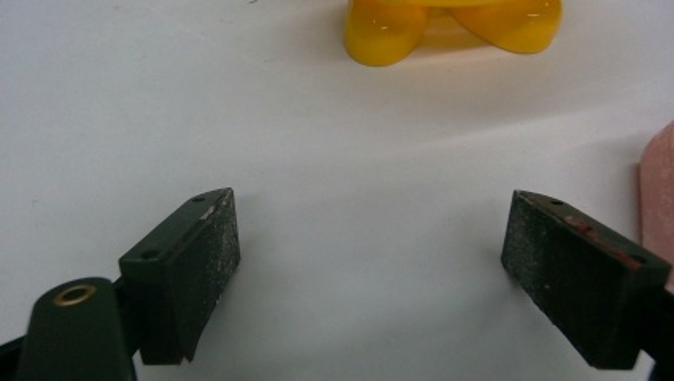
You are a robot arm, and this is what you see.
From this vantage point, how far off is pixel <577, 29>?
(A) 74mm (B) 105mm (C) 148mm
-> (C) 148mm
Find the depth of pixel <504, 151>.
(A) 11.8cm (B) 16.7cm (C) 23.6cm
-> (A) 11.8cm
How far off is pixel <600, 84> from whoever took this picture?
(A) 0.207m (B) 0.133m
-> (B) 0.133m
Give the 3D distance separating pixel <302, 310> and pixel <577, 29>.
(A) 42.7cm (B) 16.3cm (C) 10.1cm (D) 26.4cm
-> (B) 16.3cm
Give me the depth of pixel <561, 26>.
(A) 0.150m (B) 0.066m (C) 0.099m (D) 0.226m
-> (A) 0.150m
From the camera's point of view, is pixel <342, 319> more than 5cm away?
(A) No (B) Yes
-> (B) Yes
